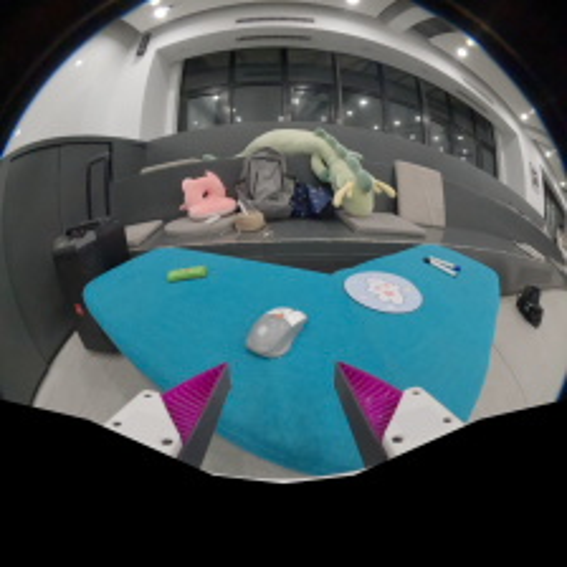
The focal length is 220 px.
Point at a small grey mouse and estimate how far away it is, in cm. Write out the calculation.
Position in the image: (272, 335)
Opposite edges: (259, 321), (291, 341)
Span in pixels = sqrt((291 - 259)^2 + (341 - 321)^2) = 38 px
Actual span: about 6.1 cm
Depth = focal length * actual span / span in pixels = 220 * 6.1 / 38 = 35.3 cm
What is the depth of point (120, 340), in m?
0.339
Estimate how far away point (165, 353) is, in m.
0.321
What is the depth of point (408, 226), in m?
1.098
